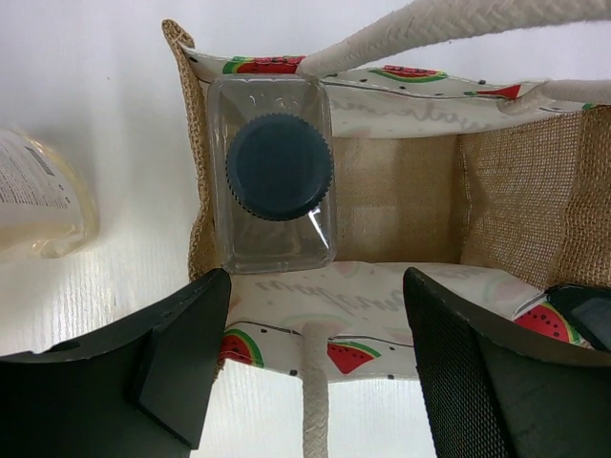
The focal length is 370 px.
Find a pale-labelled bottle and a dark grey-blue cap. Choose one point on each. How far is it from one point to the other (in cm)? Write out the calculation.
Pale-labelled bottle: at (38, 204), depth ≈ 19.9 cm
Dark grey-blue cap: at (279, 167), depth ≈ 12.1 cm
Gap in the image plane ≈ 13.7 cm
Depth gap = 19.9 - 12.1 = 7.8 cm
Total distance = √(gap in the image plane² + depth gap²) = √(13.7² + 7.8²) = 15.8 cm
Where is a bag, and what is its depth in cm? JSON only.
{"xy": [401, 196], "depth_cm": 31.3}
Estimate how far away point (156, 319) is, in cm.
9.4
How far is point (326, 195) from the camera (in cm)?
14.0
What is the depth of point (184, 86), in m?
0.14
